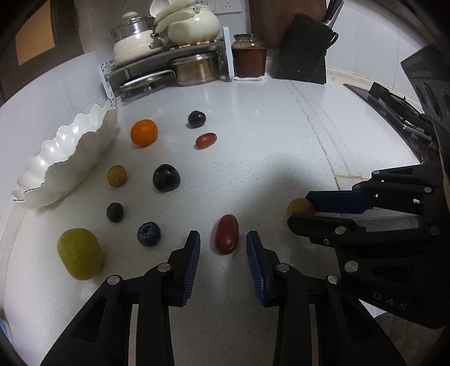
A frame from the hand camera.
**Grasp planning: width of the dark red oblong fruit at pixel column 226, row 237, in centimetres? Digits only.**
1.7

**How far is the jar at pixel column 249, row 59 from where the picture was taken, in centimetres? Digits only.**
37.5

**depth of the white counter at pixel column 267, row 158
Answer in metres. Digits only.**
0.196

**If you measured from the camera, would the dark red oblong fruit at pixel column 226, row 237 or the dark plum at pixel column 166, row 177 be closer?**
dark red oblong fruit

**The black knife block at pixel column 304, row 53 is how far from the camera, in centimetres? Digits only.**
33.7

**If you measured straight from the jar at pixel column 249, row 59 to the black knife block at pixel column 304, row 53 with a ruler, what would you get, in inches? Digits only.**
6.5

